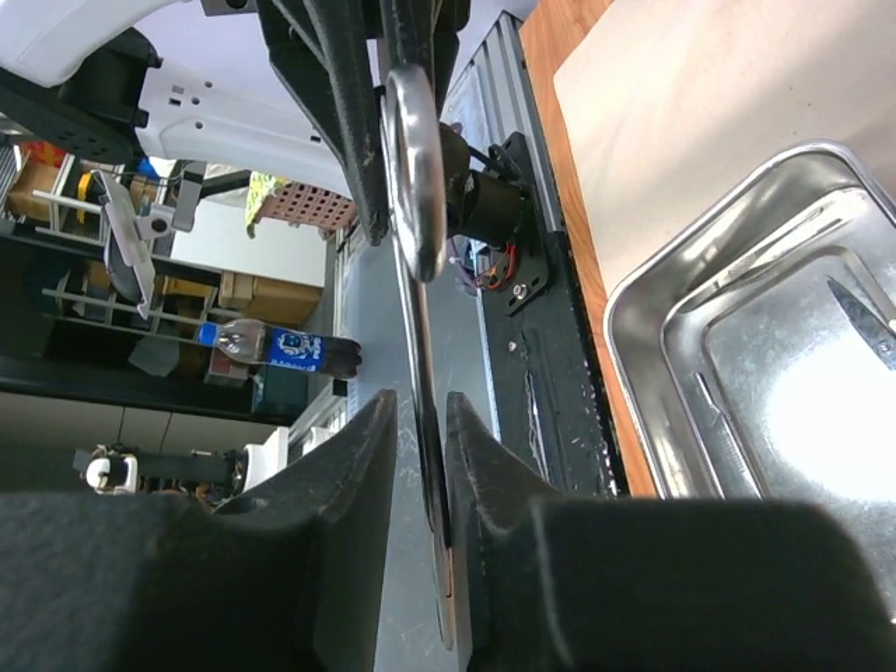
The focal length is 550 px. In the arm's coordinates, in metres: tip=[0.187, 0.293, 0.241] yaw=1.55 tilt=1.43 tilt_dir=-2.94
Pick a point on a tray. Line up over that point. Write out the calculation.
Tray: pixel (760, 398)
Going straight down, the gripper lands at: (831, 481)
Gap right in the image ≈ -0.023 m
Gap up in the image ≈ 0.049 m
Image right, in the arm's axes = (cos(yaw), sin(yaw)) = (cos(1.55), sin(1.55)) = (0.021, 1.000)
Image up, in the arm's axes = (-sin(yaw), cos(yaw)) = (-1.000, 0.021)
Move = gap right · image right + gap up · image up = -0.023 · (0.021, 1.000) + 0.049 · (-1.000, 0.021) = (-0.049, -0.022) m
New position = tip + move = (0.187, 0.293) + (-0.049, -0.022) = (0.138, 0.271) m
Length of the move = √((-0.049)² + (-0.022)²) = 0.054 m
Lined up before moving (within 0.02 m)? 0.054 ≥ 0.02, so no
